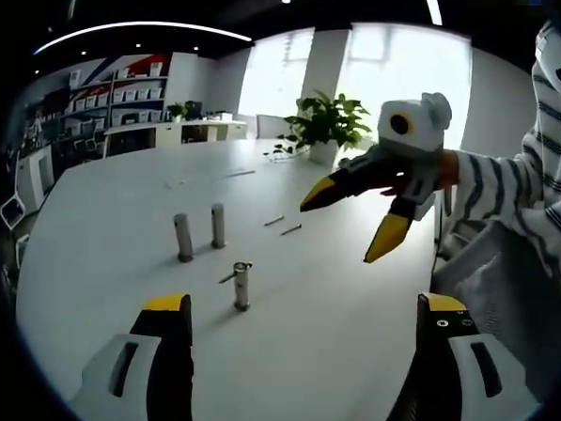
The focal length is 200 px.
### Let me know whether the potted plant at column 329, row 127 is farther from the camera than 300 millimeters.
yep

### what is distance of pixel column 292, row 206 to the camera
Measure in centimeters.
45.5

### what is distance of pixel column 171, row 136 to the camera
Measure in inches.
93.5

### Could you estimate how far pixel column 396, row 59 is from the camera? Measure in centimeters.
164.7

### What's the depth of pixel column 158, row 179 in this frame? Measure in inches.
19.2

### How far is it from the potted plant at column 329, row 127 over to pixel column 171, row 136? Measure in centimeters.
244.4

